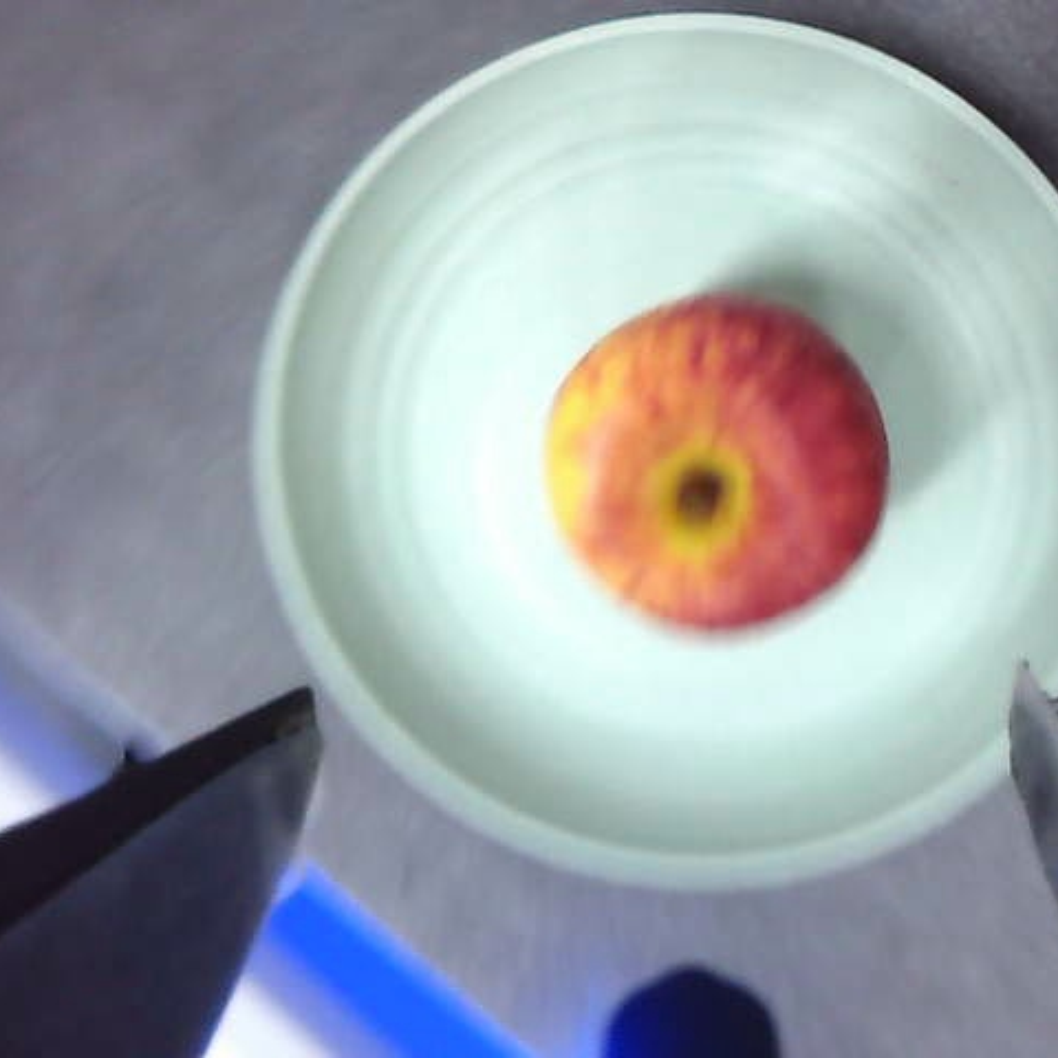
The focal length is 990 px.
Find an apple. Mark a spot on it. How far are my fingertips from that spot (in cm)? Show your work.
Where the fingertips would meet: pixel (675, 717), depth ≈ 13.4 cm
Apple: pixel (715, 435), depth ≈ 18.1 cm
Forward = object depth − fingertip depth = 18.1 − 13.4 = 4.7 cm
Right of the fingertips ≈ 0.7 cm
Down from the fingertips ≈ -4.3 cm
Straight-line distance = √(forward² + right² + down²) = √(4.7² + 0.7² + (-4.3)²) = 6.4 cm
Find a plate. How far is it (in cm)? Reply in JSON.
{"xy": [638, 164], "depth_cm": 23.2}
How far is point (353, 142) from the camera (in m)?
0.24
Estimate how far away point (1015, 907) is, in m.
0.27
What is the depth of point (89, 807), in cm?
9.4
